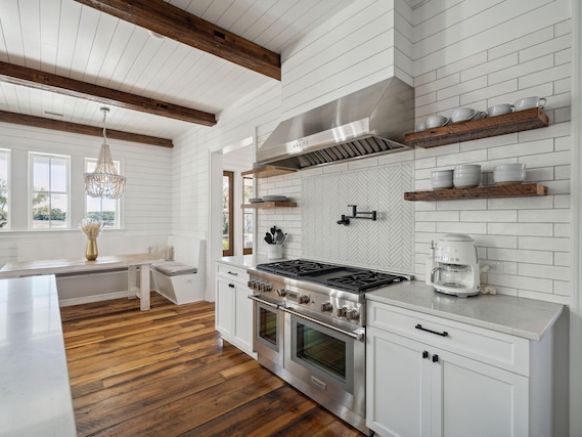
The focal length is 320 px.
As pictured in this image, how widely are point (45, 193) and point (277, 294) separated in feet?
15.4

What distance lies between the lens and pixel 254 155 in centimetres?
402

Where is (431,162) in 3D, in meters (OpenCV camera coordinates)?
(0.99, -0.40, 2.25)

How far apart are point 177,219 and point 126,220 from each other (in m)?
0.88

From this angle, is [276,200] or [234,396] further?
[276,200]

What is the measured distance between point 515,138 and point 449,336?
1.21m

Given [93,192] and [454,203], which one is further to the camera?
[93,192]

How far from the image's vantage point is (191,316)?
171 inches

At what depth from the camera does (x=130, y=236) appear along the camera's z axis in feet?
18.7

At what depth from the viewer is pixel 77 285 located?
16.4 ft

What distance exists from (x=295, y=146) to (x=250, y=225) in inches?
192

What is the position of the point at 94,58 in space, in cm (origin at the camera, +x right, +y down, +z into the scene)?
(-196, -159, 315)

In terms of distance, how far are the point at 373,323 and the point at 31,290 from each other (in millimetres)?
2090

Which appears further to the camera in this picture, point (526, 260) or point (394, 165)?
point (394, 165)

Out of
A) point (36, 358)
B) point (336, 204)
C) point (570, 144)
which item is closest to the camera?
point (36, 358)

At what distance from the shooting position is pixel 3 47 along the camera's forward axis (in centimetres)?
292

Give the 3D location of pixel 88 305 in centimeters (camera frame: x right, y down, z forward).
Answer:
(-315, 135, 492)

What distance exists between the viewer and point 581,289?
1.65 meters

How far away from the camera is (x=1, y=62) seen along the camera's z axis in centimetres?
317

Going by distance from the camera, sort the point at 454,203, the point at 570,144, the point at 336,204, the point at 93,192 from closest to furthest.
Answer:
the point at 570,144 → the point at 454,203 → the point at 336,204 → the point at 93,192

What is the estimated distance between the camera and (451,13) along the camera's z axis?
2.15 metres

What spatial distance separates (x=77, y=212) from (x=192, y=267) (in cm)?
219

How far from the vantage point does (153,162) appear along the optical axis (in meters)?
6.10
